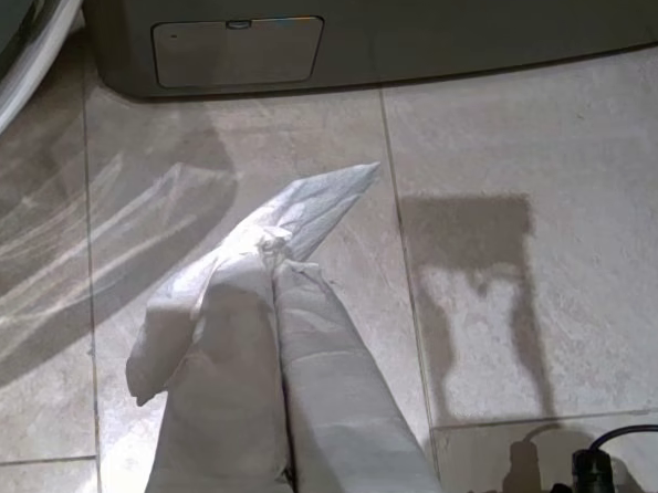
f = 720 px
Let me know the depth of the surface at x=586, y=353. approximately 80.5 cm
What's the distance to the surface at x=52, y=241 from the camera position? approximately 74.6 cm
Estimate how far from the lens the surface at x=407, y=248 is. approximately 81.1 cm
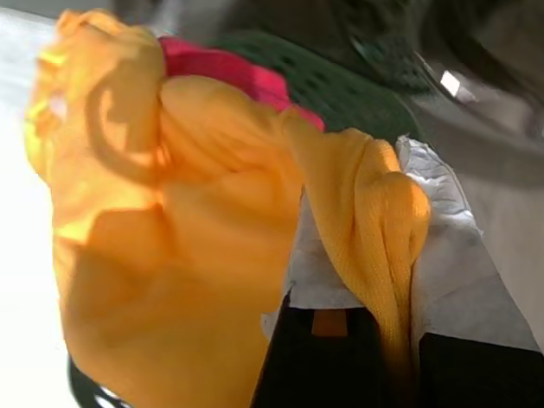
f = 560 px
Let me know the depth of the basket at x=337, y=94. approximately 62.0 cm
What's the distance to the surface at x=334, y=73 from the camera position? approximately 58.5 cm
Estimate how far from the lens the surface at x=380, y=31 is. approximately 45.8 cm
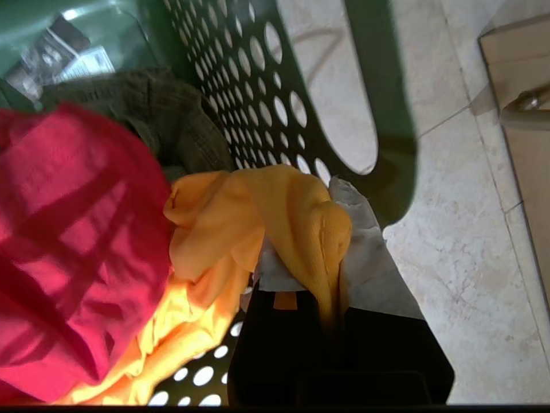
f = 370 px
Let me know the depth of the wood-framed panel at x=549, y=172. approximately 54.2 cm
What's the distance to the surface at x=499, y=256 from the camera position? approximately 64.7 cm
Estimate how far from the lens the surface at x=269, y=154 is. approximately 30.6 cm
